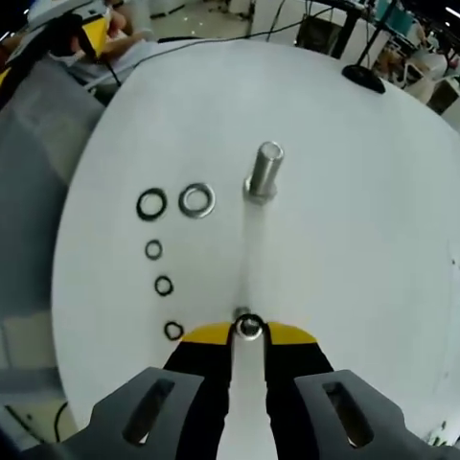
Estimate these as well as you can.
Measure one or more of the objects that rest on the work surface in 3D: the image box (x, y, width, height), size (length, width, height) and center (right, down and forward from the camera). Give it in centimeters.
- silver metal bolt: [243, 142, 41, 63]; [3.0, 2.0, 6.5]; [2.7, -4.4, 16.3] cm

